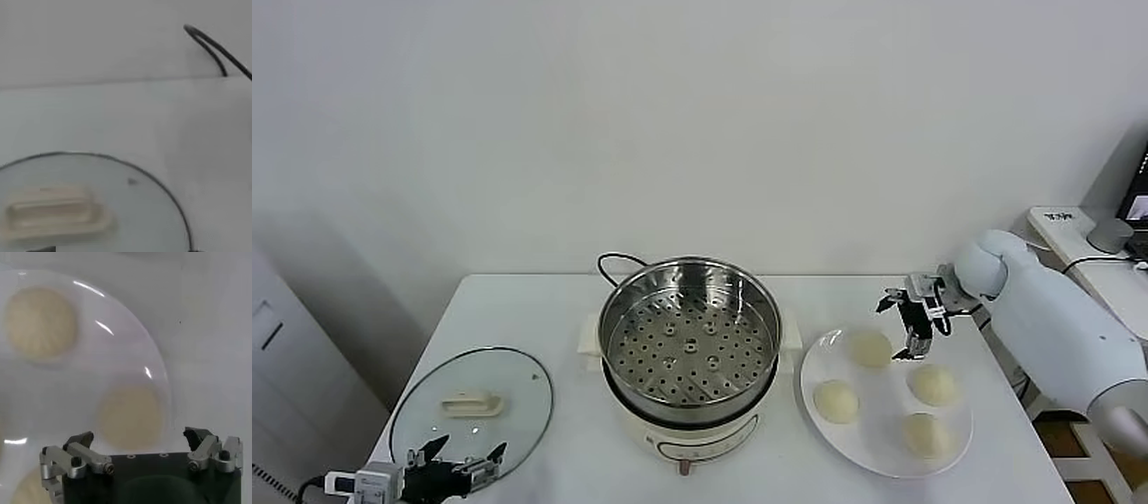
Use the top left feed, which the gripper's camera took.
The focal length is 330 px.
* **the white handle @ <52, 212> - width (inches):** 2
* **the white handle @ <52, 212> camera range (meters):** 0.31
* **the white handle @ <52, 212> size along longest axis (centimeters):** 10
